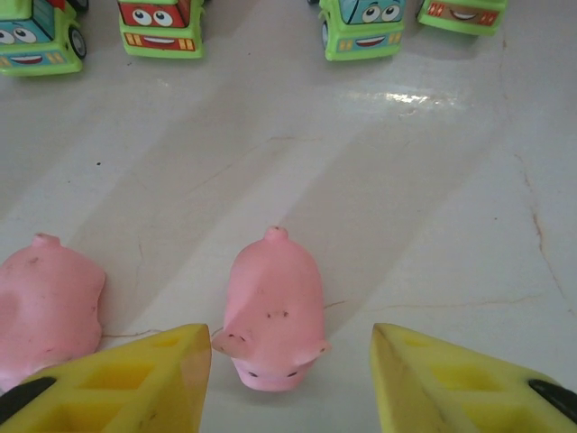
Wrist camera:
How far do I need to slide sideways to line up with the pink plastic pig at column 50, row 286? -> Left 2.7 inches.
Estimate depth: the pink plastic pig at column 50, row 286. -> Around 4.0 inches.
